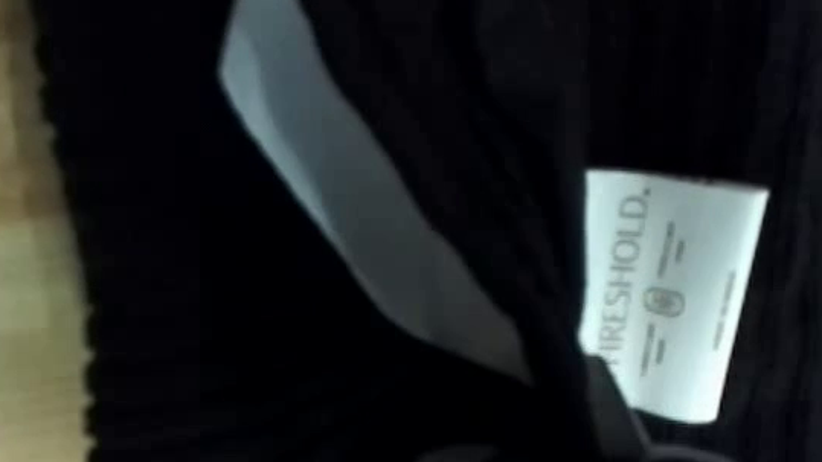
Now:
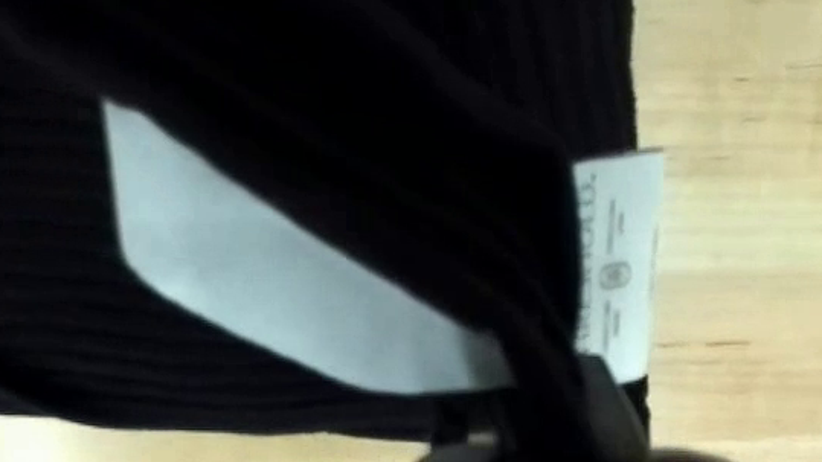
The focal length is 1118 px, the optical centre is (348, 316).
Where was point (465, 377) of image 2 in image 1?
moved
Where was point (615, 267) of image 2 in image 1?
moved
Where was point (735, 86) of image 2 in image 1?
out of view
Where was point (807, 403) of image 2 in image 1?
out of view
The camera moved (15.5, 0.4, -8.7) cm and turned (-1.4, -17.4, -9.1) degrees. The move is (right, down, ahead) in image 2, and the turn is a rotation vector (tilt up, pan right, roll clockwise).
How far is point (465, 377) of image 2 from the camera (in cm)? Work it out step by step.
Same point in image 1: it moved, so can't triangulate
Depth ~ 16.6 cm
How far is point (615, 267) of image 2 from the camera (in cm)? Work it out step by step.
Same point in image 1: it moved, so can't triangulate
Depth ~ 17.3 cm
